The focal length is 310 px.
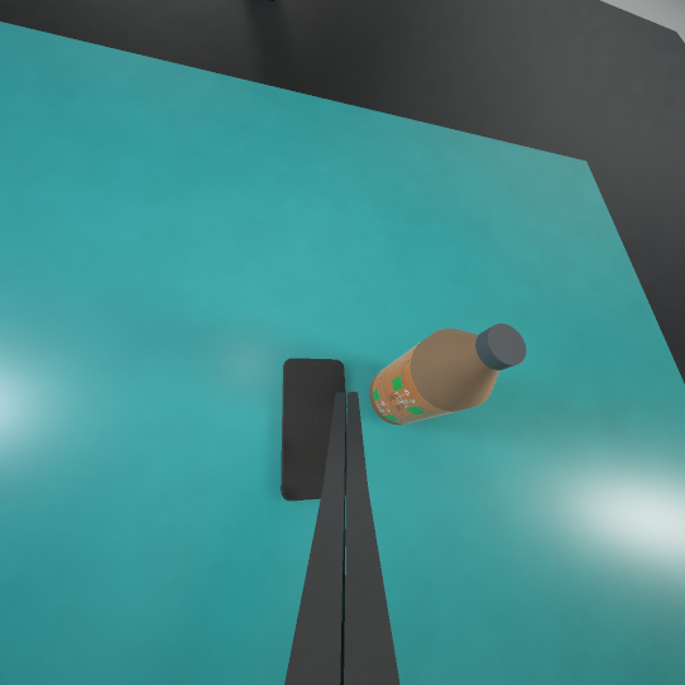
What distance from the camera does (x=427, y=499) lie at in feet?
1.14

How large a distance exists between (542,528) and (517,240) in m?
0.43

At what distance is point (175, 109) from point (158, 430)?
0.45m

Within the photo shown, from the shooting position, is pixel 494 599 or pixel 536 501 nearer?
pixel 494 599

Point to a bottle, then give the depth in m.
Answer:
(445, 373), 0.239 m

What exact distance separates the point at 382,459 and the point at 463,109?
2.41 meters

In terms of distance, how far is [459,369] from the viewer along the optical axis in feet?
0.76

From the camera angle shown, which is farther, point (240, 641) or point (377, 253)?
point (377, 253)

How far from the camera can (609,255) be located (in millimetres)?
586

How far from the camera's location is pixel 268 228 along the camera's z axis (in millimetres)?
416

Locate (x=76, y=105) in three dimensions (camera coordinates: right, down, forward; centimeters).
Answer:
(-35.1, -31.3, 40.7)

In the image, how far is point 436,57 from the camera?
2120mm

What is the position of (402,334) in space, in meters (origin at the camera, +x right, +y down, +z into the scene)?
(0.079, -0.011, 0.411)

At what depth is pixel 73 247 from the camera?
0.34 meters

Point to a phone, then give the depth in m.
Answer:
(307,424), 0.333 m

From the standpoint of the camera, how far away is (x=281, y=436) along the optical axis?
1.083 ft

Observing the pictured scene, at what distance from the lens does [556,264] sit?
538 mm

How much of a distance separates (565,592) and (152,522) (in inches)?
17.28

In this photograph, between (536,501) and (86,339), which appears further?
(536,501)
